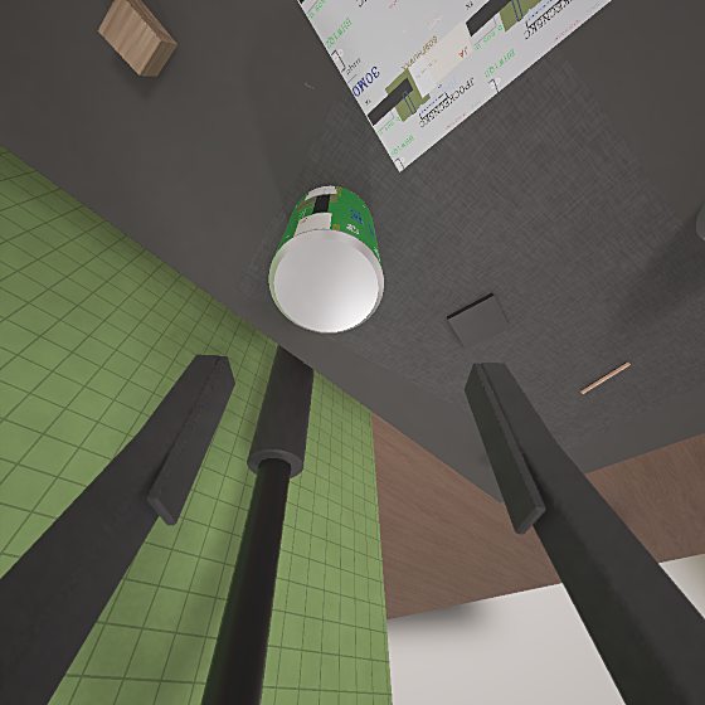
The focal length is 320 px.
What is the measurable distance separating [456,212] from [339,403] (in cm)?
78.0

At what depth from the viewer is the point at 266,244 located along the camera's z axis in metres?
0.295

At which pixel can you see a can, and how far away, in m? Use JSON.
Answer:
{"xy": [327, 263], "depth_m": 0.191}

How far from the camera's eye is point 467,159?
252 mm

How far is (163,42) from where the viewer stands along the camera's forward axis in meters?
0.192

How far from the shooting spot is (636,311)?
348 millimetres

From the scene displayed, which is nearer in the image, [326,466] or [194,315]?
[194,315]

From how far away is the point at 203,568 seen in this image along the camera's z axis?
0.478 metres

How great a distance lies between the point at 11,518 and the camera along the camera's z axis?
36.3 centimetres

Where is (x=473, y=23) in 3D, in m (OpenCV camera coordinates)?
(0.078, -0.211, 0.203)

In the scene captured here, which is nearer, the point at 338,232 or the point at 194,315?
the point at 338,232

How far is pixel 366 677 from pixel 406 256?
739 mm

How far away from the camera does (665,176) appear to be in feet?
0.862

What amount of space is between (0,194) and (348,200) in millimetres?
703

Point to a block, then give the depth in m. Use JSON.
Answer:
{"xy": [137, 37], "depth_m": 0.188}

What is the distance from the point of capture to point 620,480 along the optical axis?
2.064m

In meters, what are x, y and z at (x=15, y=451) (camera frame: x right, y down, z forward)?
(-0.419, 0.123, 0.395)

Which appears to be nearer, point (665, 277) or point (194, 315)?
point (665, 277)

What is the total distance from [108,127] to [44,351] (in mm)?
403
